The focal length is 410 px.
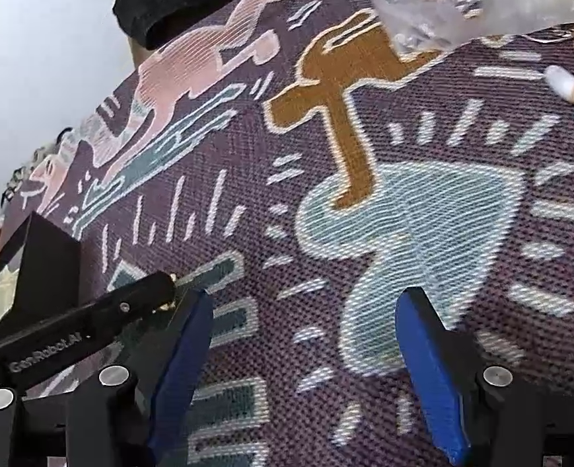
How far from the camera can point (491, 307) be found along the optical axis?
0.136 metres

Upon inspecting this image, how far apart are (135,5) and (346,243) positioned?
586mm

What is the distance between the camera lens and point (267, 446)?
0.514ft

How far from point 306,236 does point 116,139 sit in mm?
350

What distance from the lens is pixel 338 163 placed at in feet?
0.732

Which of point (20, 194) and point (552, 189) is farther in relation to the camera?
point (20, 194)

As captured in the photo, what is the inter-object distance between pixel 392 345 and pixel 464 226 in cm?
5.8

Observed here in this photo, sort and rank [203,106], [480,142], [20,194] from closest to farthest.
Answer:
1. [480,142]
2. [203,106]
3. [20,194]

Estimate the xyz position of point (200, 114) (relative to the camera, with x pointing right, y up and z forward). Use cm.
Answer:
(-7.9, 10.6, 35.3)

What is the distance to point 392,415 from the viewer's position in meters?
0.137

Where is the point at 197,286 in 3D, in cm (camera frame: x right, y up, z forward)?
(-5.3, -3.2, 23.5)

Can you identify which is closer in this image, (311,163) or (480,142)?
(480,142)

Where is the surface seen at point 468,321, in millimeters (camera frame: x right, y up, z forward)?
(67, -34, 138)

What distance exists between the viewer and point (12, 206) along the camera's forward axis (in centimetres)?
55.8

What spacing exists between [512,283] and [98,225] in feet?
1.133

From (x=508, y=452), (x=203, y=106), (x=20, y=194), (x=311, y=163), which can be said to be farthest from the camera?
(x=20, y=194)

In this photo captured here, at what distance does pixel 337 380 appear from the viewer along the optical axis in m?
0.157

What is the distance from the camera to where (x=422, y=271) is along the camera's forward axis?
16.2 centimetres

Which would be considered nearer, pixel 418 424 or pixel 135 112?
pixel 418 424

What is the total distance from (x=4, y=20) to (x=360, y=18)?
1834 mm

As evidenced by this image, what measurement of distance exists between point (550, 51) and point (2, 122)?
226.4 cm

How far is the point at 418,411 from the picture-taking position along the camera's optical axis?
13.3 cm

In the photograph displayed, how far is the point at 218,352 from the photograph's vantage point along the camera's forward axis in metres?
0.201
